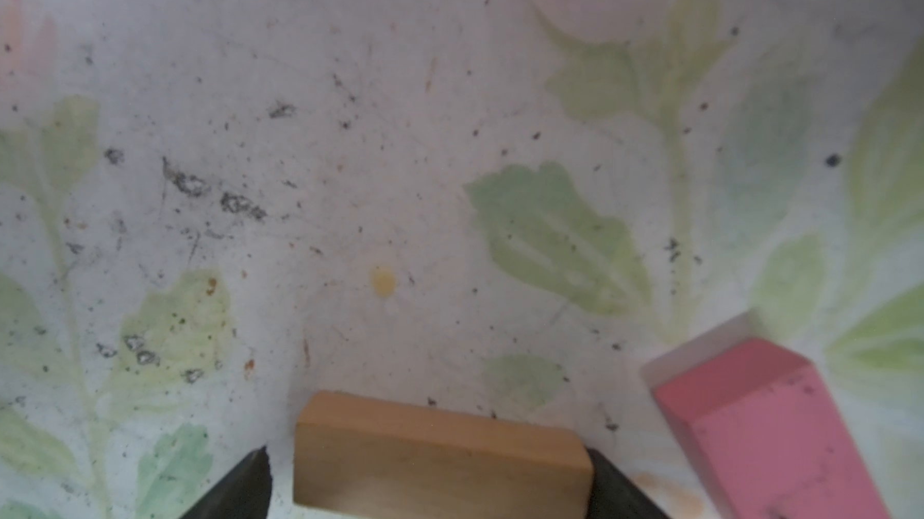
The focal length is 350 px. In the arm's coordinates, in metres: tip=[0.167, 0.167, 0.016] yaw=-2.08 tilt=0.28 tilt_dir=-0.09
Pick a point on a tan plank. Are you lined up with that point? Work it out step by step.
Tan plank: at (440, 474)
Spot straight below the gripper: (419, 469)
Offset right in the image ≈ 0.006 m
Offset up in the image ≈ 0.004 m
Image right, in the arm's axes = (cos(yaw), sin(yaw)) = (cos(-2.08), sin(-2.08)) = (-0.487, -0.873)
Image up, in the arm's axes = (-sin(yaw), cos(yaw)) = (0.873, -0.487)
Move = offset right * image right + offset up * image up = 0.006 * (-0.487, -0.873) + 0.004 * (0.873, -0.487) = (0.001, -0.007) m
Target = tip + move = (0.167, 0.167) + (0.001, -0.007) = (0.168, 0.160) m
Length of the move = sqrt(0.001^2 + (-0.007)^2) = 0.007 m
Lined up (within 0.02 m)? 0.007 < 0.02, so yes
